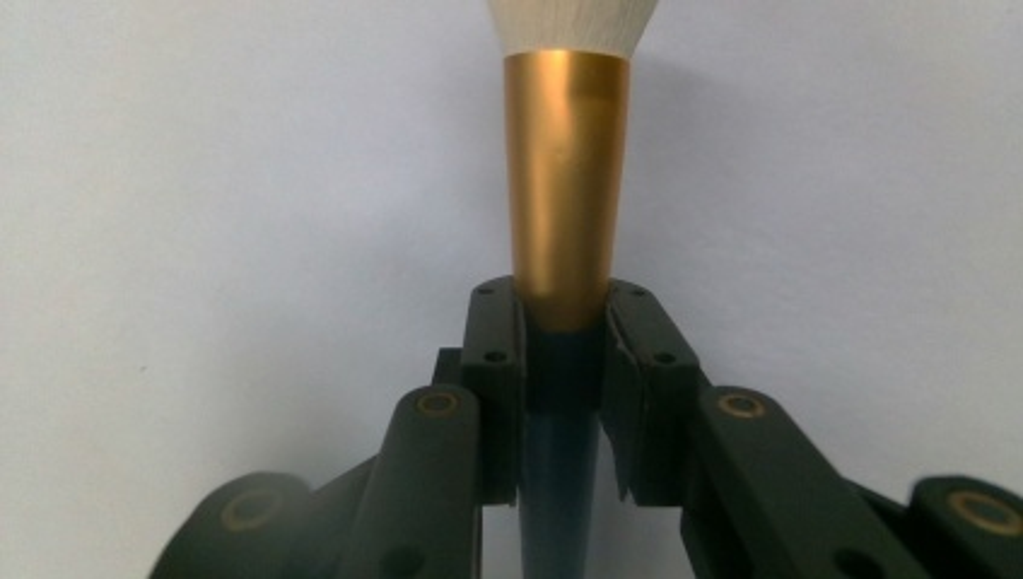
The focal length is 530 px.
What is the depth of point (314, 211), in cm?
14.0
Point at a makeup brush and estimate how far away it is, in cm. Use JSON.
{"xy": [570, 39], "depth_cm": 7.5}
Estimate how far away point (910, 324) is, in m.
0.12
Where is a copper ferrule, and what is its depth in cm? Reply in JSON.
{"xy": [565, 85], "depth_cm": 7.6}
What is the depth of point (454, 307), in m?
0.14
